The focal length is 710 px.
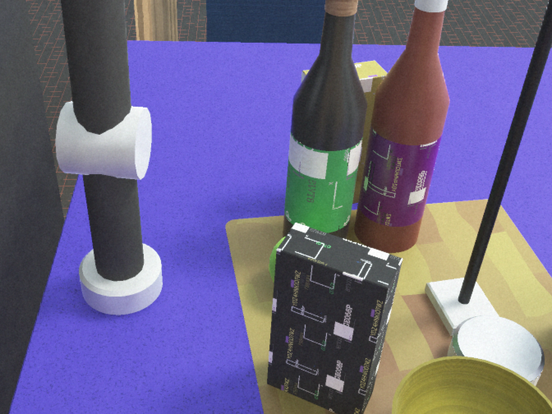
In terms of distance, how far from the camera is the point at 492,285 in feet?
2.629

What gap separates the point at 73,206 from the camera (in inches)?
34.29

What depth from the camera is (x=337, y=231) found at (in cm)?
80.0

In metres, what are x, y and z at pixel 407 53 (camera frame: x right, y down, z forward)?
(0.130, -0.151, 0.710)

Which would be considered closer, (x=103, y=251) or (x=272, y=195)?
(x=103, y=251)

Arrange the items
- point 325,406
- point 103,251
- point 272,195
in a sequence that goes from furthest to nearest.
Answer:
point 272,195 → point 103,251 → point 325,406

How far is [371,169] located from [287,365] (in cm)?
24.8

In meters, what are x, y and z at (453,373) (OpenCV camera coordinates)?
(0.159, 0.149, 0.648)

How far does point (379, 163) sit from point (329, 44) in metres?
0.153

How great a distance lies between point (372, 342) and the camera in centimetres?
58.3

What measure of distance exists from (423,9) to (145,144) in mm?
290

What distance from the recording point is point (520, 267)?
0.827m

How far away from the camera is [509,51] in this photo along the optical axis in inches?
49.84

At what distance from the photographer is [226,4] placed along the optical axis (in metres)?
2.049

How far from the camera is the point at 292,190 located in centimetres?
77.7

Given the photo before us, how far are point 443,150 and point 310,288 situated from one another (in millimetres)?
500

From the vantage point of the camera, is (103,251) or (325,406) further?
(103,251)

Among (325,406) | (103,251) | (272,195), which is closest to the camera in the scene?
(325,406)

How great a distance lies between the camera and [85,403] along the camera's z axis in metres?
0.650

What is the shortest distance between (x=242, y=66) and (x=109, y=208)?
22.45 inches

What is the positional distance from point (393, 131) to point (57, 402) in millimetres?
422

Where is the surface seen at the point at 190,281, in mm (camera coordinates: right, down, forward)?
(-95, 82, 781)
